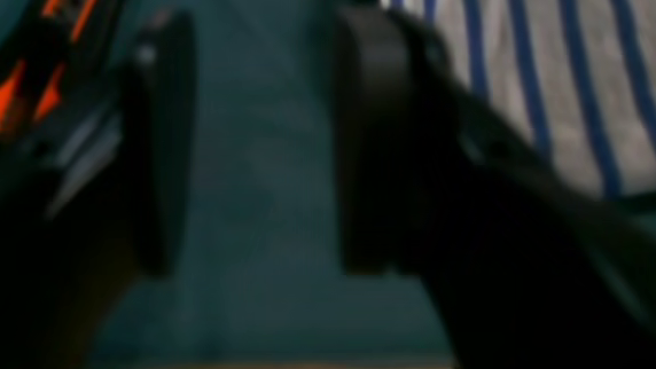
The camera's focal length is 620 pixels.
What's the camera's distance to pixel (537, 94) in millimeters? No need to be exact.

223 millimeters

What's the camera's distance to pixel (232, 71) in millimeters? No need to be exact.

243 millimeters

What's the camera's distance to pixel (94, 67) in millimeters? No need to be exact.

240 millimeters

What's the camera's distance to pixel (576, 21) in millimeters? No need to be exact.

226 millimeters

